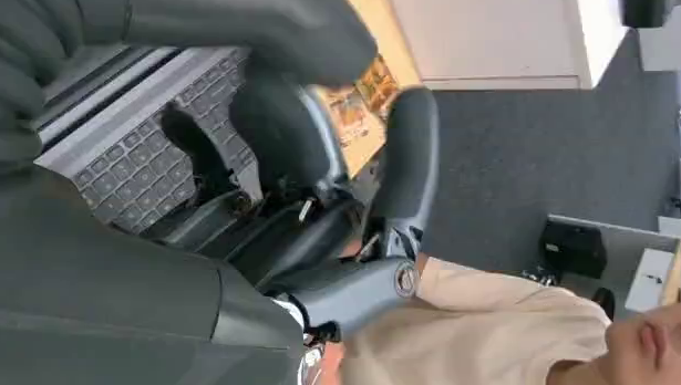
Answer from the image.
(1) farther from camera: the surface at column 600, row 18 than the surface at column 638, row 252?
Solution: No.
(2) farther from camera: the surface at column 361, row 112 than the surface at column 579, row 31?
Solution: Yes.
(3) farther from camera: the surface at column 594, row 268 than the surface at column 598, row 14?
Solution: Yes.
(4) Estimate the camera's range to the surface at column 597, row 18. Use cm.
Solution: 53.6
